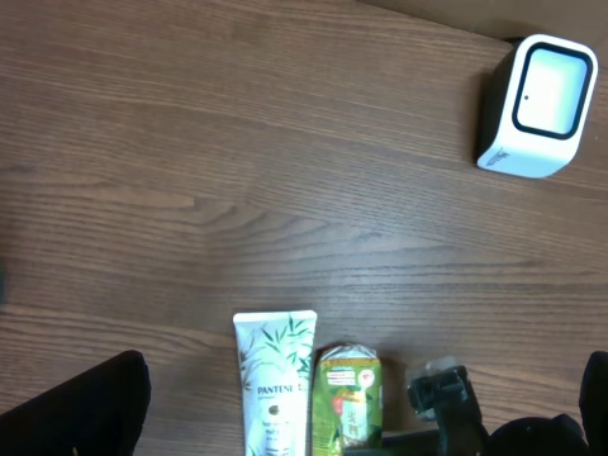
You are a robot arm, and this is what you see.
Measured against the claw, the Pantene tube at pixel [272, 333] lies left.
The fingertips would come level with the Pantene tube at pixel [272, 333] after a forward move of 231 mm.
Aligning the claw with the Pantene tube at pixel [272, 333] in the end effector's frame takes 80 mm left and 184 mm down.
